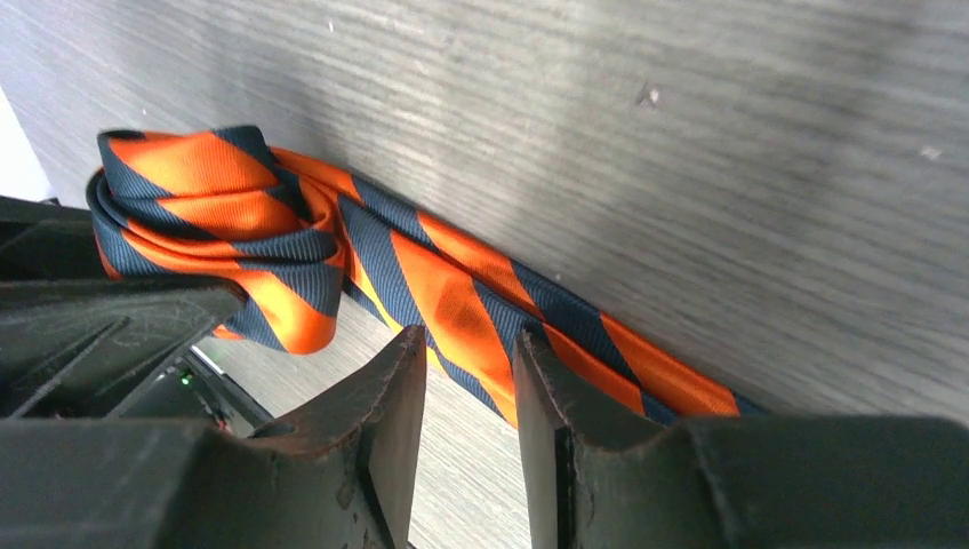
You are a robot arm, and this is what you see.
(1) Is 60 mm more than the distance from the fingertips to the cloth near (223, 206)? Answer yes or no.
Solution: No
